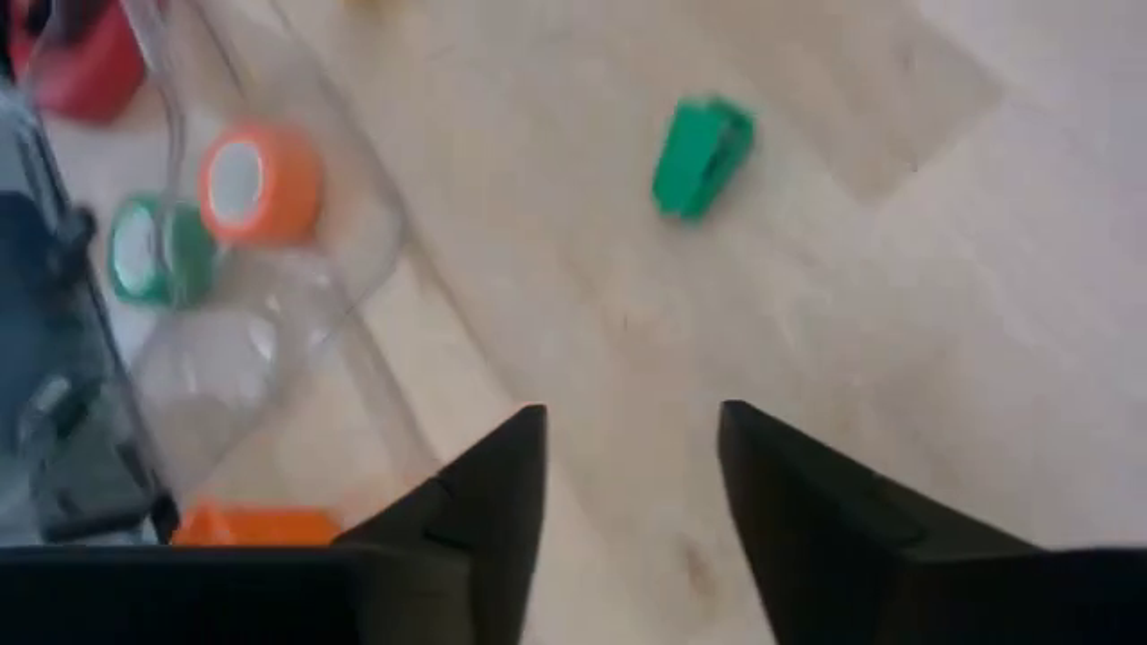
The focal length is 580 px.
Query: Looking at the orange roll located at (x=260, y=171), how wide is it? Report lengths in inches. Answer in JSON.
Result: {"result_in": 2.5}
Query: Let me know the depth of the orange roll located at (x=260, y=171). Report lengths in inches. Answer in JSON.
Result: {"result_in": 10.8}
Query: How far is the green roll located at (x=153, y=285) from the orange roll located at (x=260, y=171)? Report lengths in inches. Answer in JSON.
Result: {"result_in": 4.1}
